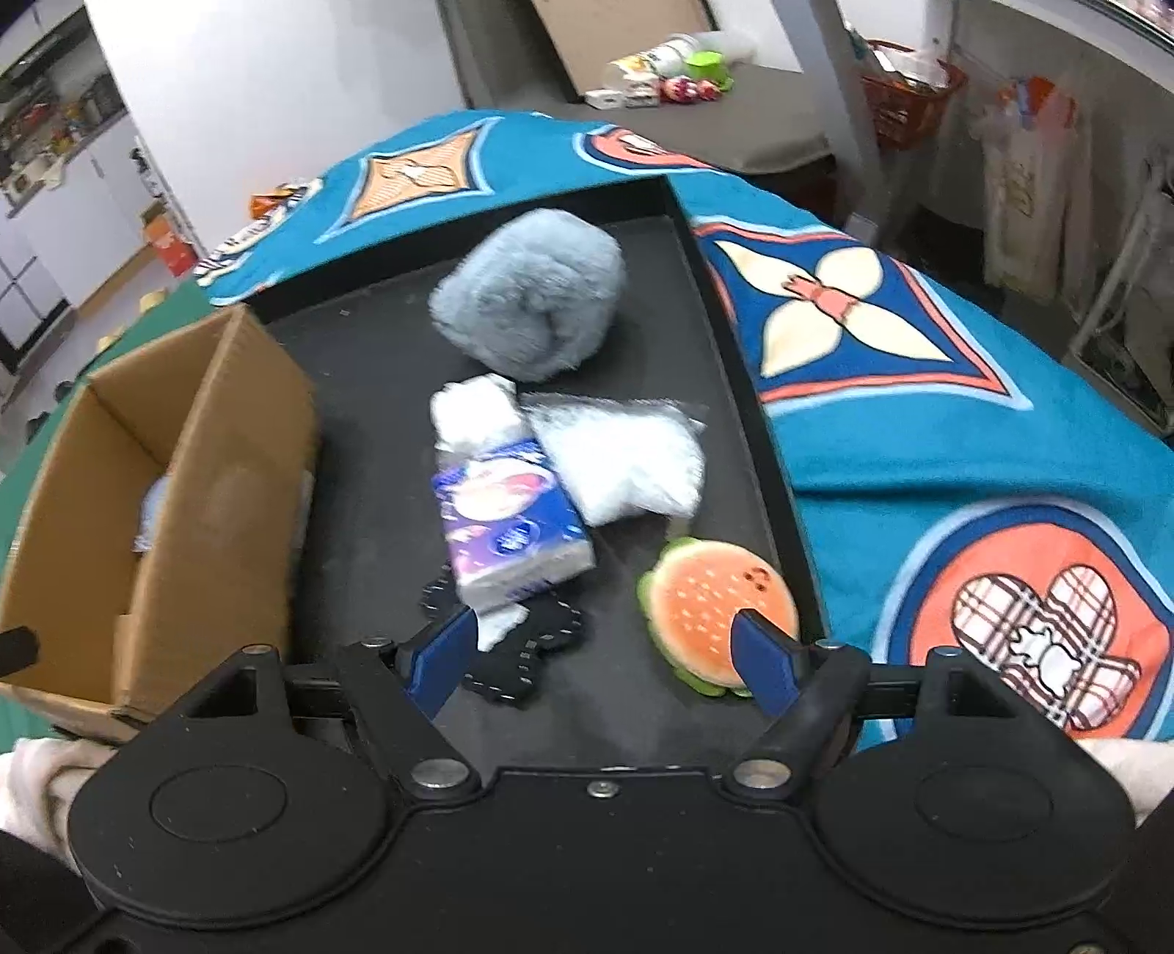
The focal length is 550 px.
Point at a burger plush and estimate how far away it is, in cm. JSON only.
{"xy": [716, 602], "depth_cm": 17.1}
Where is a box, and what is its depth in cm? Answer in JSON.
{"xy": [228, 492], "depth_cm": 17.8}
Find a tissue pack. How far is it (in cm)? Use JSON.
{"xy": [507, 525], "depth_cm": 19.1}
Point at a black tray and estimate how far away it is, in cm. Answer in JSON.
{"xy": [382, 353], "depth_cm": 29.9}
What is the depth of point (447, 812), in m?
0.05
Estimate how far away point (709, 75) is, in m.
0.55
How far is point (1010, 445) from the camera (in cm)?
20.8
